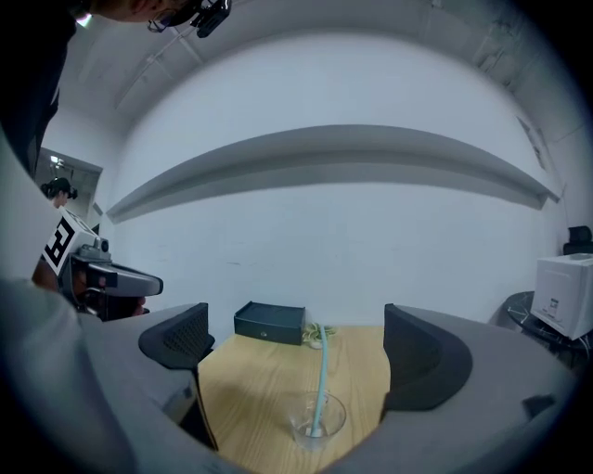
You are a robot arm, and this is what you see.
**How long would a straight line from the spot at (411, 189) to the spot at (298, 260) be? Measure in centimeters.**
56 centimeters

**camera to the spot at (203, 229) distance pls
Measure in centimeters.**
66 centimeters

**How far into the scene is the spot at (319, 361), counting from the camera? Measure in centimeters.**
32 centimeters

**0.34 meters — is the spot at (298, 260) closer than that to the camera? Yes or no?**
No

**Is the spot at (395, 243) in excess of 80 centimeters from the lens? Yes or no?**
No

